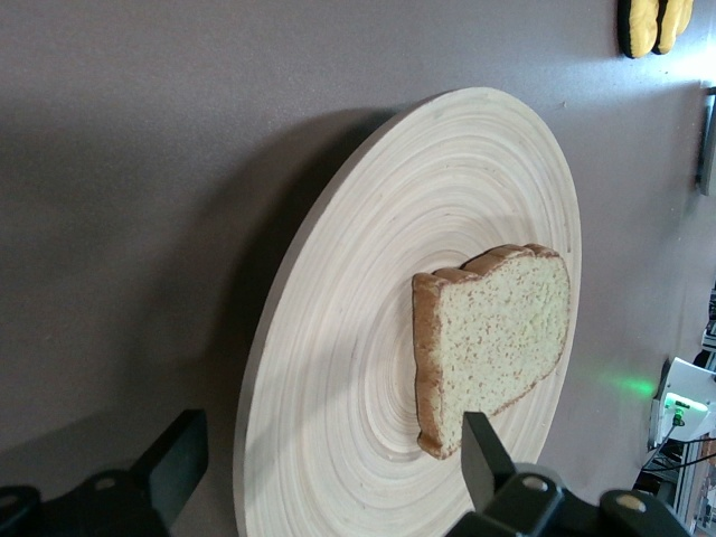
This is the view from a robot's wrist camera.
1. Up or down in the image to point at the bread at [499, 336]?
up
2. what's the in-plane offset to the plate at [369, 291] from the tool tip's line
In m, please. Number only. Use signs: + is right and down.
(0.014, -0.049)
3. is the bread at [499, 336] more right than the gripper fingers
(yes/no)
yes
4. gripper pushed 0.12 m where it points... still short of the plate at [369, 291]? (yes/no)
no
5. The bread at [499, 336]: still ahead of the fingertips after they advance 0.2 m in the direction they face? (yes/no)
no
